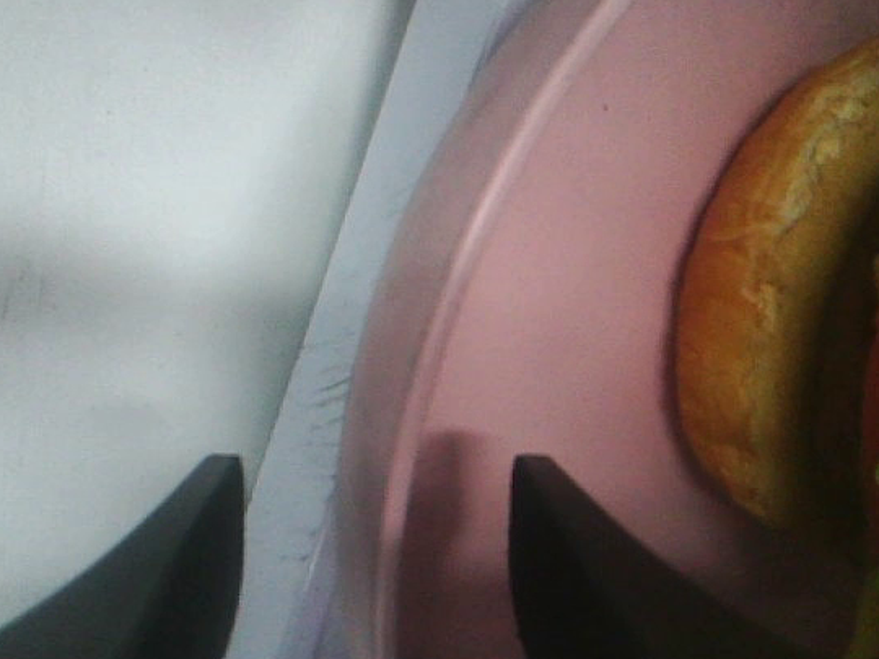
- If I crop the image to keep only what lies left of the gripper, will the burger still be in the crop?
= no
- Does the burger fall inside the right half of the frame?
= yes
